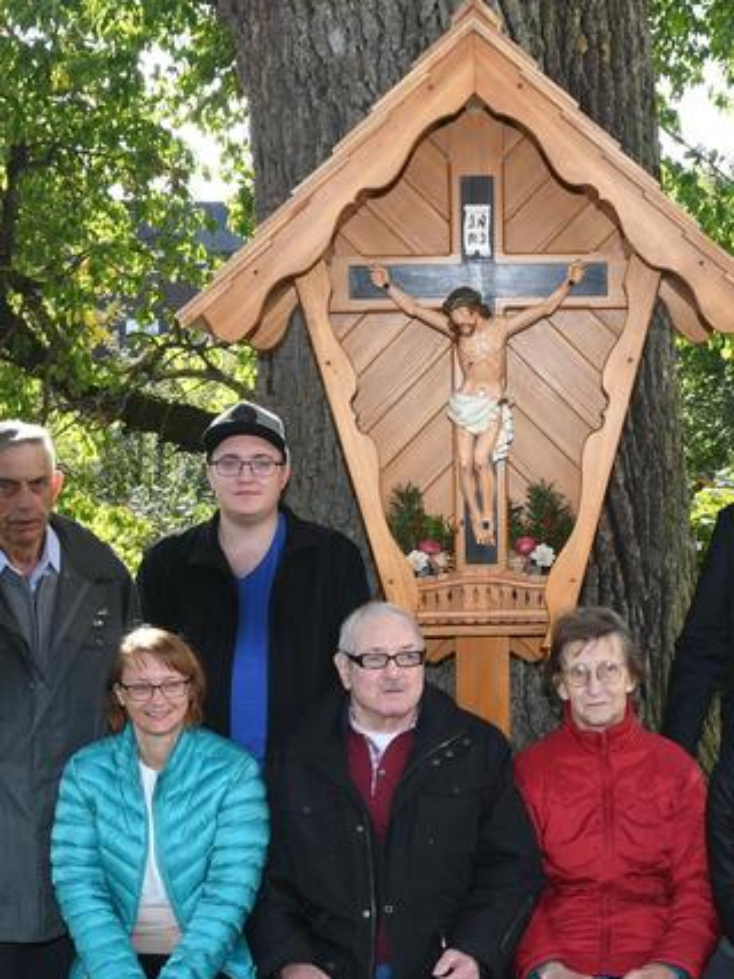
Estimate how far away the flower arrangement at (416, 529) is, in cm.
399.2
